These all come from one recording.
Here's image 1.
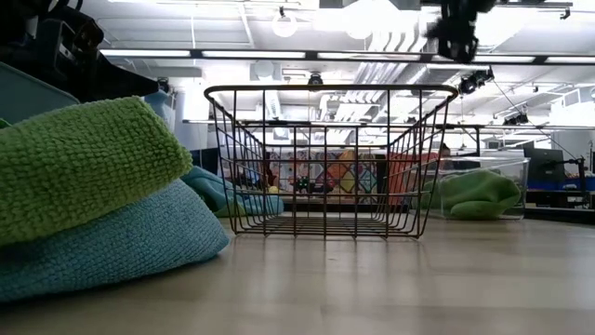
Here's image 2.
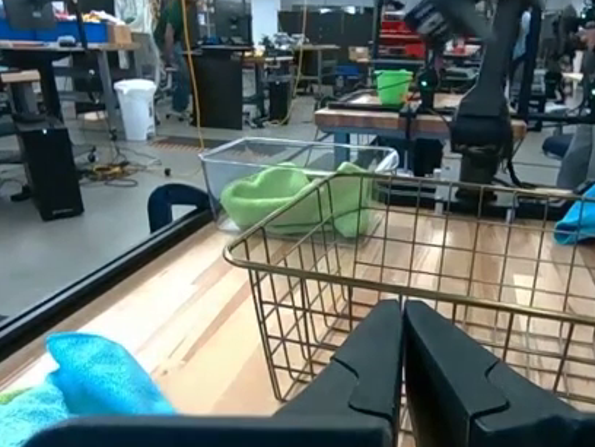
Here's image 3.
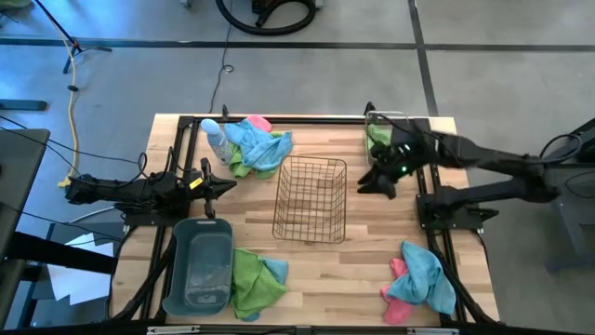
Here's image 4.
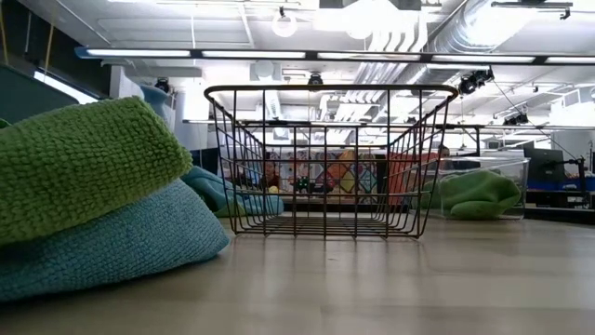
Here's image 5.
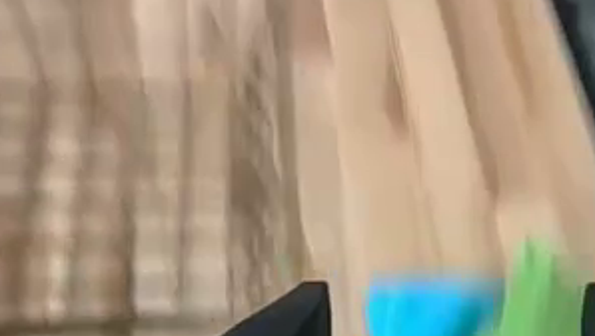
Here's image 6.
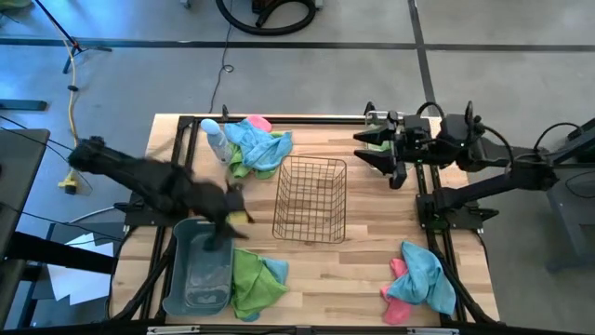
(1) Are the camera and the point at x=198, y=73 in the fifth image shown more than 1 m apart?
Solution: No.
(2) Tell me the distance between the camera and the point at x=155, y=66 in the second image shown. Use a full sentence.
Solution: The photo places the point at x=155, y=66 in the second image shown at a depth of 5.78 m.
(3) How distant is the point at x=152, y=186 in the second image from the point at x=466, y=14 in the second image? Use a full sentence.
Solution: From the point at x=466, y=14 in the second image to the point at x=152, y=186 in the second image it is 3.67 m.
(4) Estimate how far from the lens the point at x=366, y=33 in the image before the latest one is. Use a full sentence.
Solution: In camera coordinates, the point at x=366, y=33 in the image before the latest one has a depth of 0.46 m.
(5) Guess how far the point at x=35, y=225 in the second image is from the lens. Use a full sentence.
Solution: In camera coordinates, the point at x=35, y=225 in the second image has a depth of 3.11 m.
